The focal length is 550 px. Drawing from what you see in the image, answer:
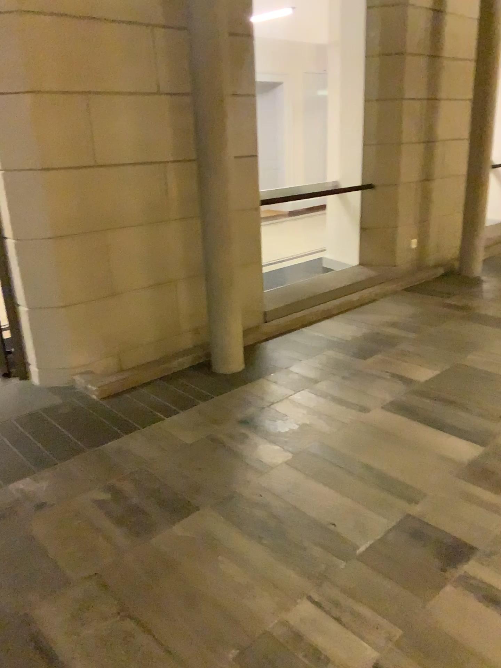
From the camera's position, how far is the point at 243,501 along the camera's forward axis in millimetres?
2322

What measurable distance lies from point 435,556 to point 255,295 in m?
2.53

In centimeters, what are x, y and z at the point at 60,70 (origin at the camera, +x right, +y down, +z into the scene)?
(-104, -140, 303)

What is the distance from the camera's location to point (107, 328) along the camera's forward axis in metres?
3.59

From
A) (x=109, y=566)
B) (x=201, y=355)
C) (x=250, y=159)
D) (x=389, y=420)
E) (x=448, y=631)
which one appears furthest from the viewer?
(x=250, y=159)

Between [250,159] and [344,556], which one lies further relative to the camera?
[250,159]

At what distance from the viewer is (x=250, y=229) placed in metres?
4.02

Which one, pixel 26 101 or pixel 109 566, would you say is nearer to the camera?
pixel 109 566

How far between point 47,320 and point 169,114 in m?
1.54

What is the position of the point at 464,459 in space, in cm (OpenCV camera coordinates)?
(99, 61, 255)

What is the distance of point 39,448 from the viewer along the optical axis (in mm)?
2746

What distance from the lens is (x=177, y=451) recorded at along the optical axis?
2705 mm

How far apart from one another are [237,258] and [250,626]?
92.7 inches

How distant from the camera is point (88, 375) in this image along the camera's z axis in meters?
3.51

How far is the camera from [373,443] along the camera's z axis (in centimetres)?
271

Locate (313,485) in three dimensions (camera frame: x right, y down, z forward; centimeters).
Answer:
(28, 69, 241)

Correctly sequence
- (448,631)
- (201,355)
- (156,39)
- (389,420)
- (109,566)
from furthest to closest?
1. (201,355)
2. (156,39)
3. (389,420)
4. (109,566)
5. (448,631)

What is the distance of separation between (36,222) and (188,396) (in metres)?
1.34

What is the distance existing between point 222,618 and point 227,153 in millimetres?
2588

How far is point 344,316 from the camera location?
4566 mm

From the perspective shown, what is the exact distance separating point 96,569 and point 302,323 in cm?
277

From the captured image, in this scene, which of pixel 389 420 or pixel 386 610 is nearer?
pixel 386 610

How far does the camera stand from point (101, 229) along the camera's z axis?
3.41 m
